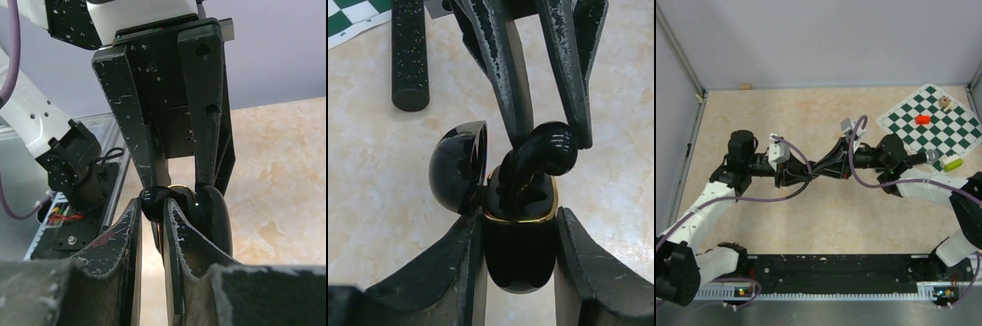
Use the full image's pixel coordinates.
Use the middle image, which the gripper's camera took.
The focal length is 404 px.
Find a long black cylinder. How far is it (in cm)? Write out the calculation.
Position in the image: (409, 45)
Endpoints: (392, 33), (425, 32)
Size in pixels = √((425 - 392)² + (33 - 32)²) = 33 px
Real size ≈ 3.8 cm
Distance = focal length · real size / size in pixels = 404 · 3.8 / 33 = 46.5 cm
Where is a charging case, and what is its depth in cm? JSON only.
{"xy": [519, 253], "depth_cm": 11.3}
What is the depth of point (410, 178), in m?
0.394
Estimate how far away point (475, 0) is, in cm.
11.0
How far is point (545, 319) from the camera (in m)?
0.325
